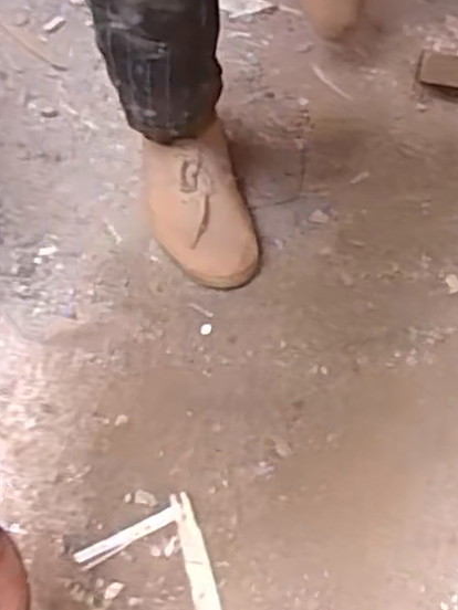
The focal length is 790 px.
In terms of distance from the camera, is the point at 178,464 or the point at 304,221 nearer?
the point at 178,464

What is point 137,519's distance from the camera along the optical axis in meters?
0.65

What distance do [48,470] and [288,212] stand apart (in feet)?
1.23

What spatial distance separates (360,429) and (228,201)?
10.50 inches

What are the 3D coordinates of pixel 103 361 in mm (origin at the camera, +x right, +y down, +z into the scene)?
(-114, 52, 739)

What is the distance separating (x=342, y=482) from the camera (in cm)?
66.7

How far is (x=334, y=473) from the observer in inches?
26.45

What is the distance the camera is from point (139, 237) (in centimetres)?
84.6

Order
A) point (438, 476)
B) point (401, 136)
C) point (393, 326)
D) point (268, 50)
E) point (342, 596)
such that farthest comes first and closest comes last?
1. point (268, 50)
2. point (401, 136)
3. point (393, 326)
4. point (438, 476)
5. point (342, 596)

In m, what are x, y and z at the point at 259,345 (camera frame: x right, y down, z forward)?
(0.029, 0.038, 0.755)

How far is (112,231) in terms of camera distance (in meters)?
0.85

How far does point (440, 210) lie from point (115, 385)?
16.06 inches

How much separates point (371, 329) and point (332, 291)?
5.9 cm

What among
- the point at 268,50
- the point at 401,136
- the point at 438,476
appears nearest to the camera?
the point at 438,476

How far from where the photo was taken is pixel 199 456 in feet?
2.22

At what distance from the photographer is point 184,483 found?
663 millimetres

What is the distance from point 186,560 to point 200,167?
376 mm

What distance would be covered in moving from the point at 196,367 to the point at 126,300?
0.11 m

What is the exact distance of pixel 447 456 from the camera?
2.270 feet

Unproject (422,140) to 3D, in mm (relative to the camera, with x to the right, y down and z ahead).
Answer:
(233, -199, 945)

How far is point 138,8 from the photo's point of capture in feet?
1.94

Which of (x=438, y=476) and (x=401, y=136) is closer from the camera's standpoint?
(x=438, y=476)

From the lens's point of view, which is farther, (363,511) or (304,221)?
(304,221)
